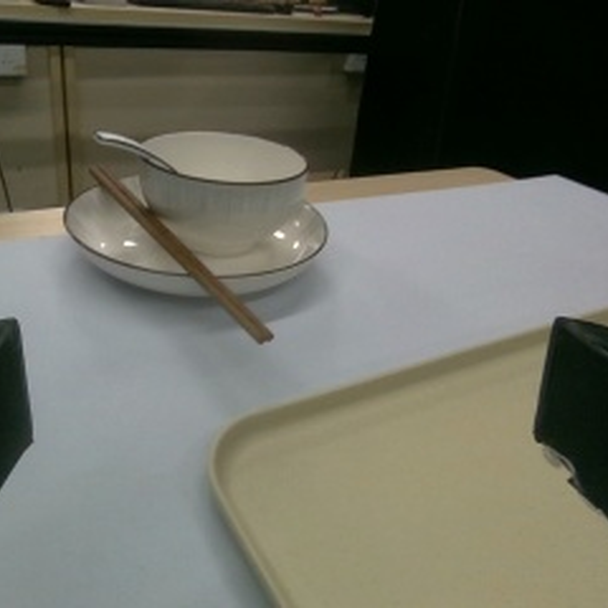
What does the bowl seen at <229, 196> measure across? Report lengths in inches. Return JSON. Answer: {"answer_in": 4.1}
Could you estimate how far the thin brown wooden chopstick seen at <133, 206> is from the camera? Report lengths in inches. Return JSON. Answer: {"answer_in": 14.5}
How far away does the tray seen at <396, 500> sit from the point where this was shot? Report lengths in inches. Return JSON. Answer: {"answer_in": 8.7}
